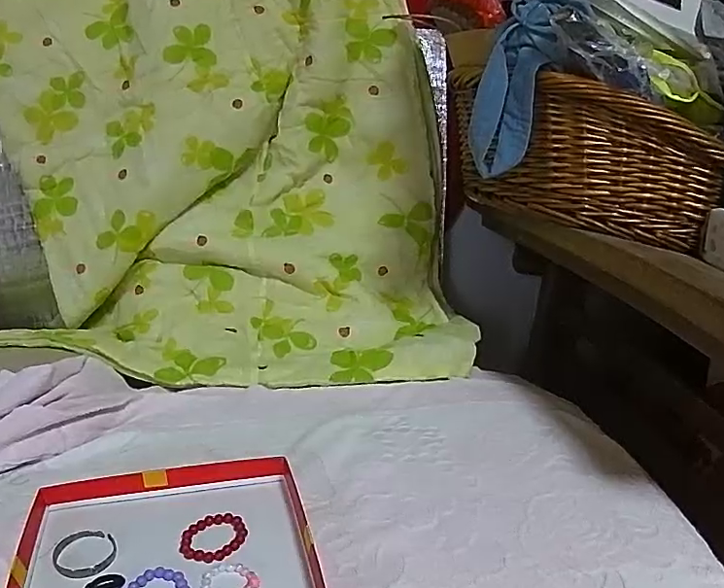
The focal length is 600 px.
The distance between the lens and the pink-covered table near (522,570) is 497 mm.
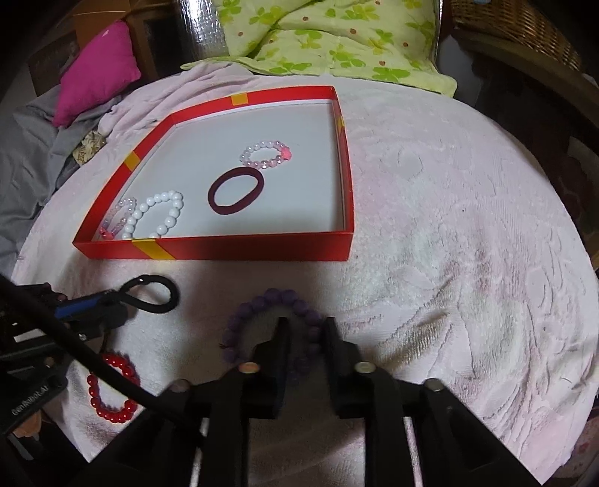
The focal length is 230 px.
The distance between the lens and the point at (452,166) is 203 mm.
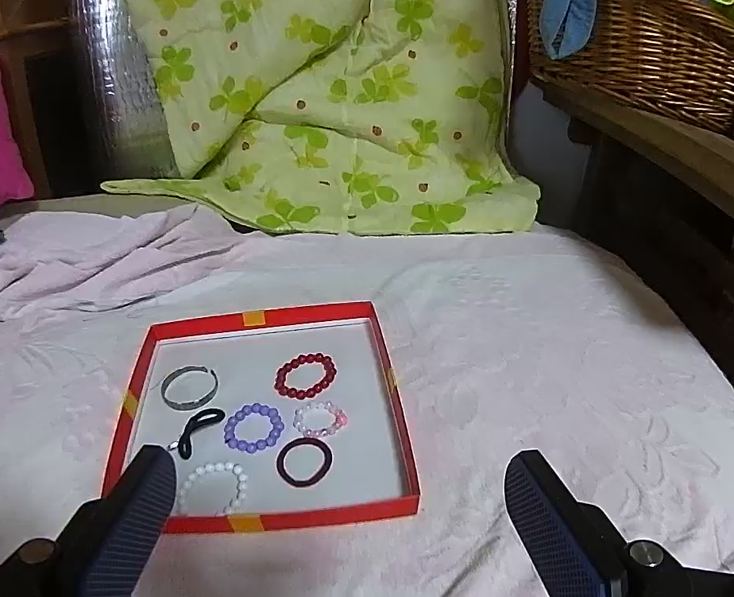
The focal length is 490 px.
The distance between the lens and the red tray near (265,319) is 559 mm.
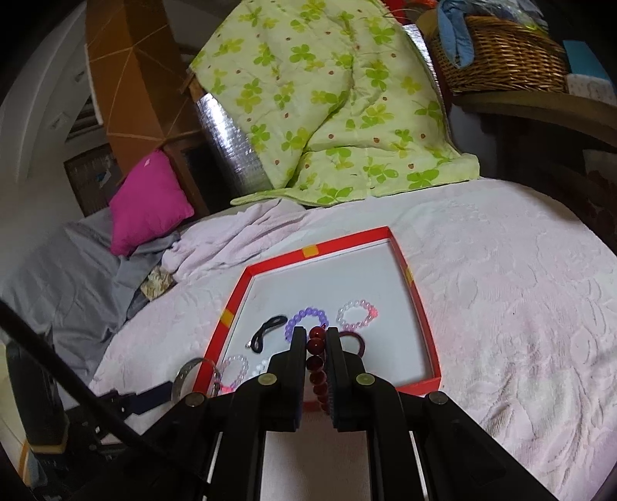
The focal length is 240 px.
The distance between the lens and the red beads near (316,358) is 120 mm.
